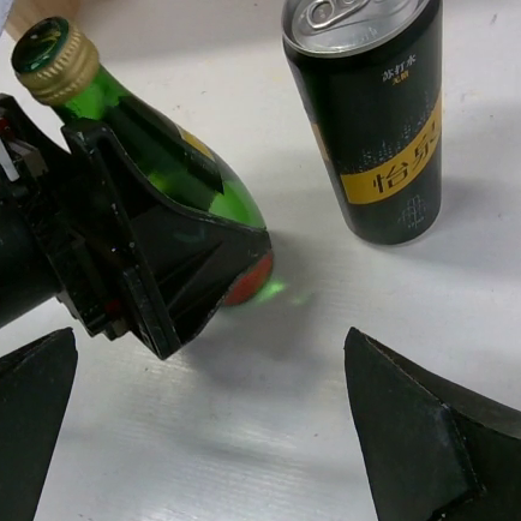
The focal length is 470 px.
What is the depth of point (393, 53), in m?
0.16
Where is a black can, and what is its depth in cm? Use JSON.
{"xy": [377, 133], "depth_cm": 19.2}
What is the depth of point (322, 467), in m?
0.25
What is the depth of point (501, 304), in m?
0.24
